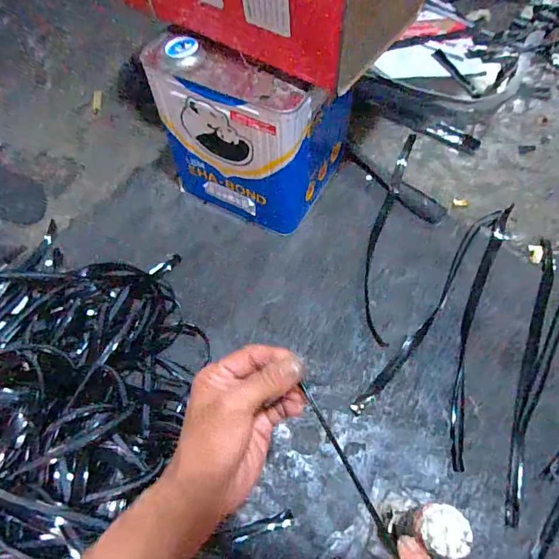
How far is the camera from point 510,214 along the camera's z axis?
29.90 inches

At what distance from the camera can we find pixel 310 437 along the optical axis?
22.52 inches

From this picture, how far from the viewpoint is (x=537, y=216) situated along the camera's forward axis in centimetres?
75.7

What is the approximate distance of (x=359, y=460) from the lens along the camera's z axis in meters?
0.563

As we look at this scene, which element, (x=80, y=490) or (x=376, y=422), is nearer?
(x=80, y=490)

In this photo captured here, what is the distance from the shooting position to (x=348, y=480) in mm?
555

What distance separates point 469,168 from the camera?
80.8 cm

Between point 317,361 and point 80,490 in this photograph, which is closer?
point 80,490

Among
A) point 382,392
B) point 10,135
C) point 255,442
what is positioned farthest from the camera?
point 10,135

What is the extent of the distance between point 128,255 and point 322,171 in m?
0.354

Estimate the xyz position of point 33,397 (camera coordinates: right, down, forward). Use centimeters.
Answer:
(-30.1, 14.4, 51.8)

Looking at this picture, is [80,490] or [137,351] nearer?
[80,490]

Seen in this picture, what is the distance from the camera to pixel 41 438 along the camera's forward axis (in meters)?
0.489

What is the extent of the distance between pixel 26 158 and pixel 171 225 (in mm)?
342

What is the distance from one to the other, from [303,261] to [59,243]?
16.01 inches

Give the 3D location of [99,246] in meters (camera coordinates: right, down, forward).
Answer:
(-0.302, -0.055, 0.709)

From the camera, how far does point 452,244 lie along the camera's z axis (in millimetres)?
698

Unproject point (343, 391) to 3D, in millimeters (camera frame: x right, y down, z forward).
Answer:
(91, 159, 602)

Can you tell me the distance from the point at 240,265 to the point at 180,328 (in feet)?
0.479

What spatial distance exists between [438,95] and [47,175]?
804 mm

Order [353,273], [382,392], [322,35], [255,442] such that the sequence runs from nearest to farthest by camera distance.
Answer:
[255,442] → [322,35] → [382,392] → [353,273]

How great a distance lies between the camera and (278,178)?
0.654m

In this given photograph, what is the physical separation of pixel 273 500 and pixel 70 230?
0.538 meters
